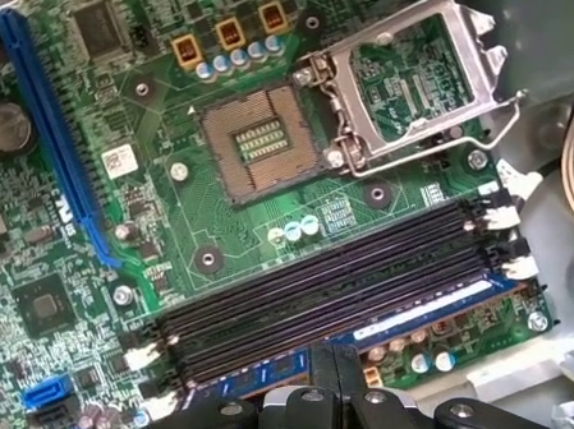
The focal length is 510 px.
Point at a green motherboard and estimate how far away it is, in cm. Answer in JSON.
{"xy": [173, 19], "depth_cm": 20.7}
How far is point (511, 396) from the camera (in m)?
0.226
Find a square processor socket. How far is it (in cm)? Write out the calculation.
Pixel: (258, 134)
Endpoints: (244, 96), (279, 191)
Span in pixels = sqrt((279 - 244)**2 + (191 - 96)**2) = 101 px
True span ~ 4.1 cm
Distance = focal length * true span / span in pixels = 510 * 4.1 / 101 = 20.7 cm
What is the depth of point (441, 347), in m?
0.208
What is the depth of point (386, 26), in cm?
19.2
